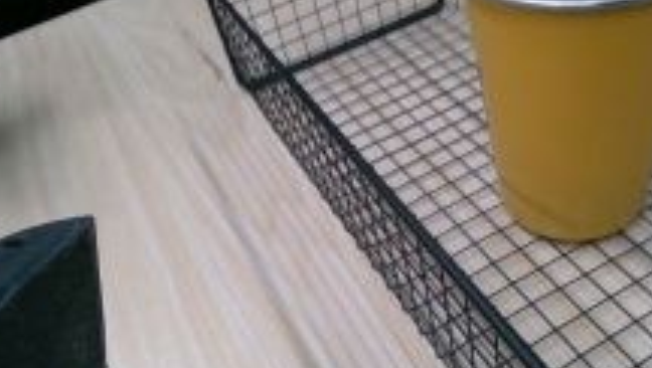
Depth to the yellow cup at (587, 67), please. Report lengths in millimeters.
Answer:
Approximately 195 millimeters
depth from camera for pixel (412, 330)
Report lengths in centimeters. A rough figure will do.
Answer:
Approximately 25 centimeters
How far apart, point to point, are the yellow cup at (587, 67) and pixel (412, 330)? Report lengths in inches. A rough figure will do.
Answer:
Approximately 5 inches
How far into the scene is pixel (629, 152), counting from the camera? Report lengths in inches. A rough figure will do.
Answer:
Approximately 9 inches
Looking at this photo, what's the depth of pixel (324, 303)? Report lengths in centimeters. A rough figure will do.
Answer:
Approximately 27 centimeters
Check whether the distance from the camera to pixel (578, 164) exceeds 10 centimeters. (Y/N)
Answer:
Y
